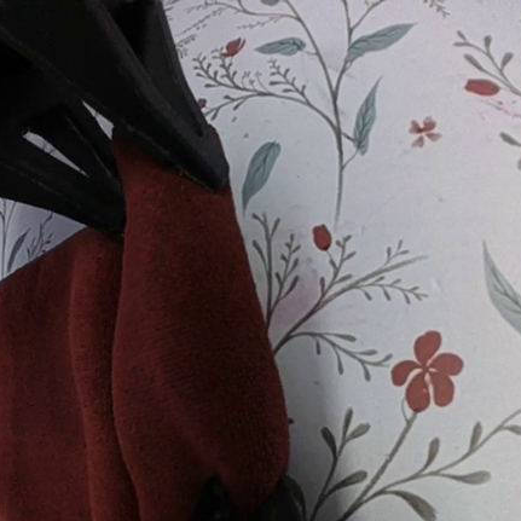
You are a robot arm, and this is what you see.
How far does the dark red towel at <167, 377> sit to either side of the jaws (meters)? Lining my fingers up with the dark red towel at <167, 377> takes a sideways move of 0.018 meters left.
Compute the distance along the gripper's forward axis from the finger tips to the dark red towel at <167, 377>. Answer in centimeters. The dark red towel at <167, 377> lies ahead of the gripper tips, along the gripper axis, by 0.9 centimeters.
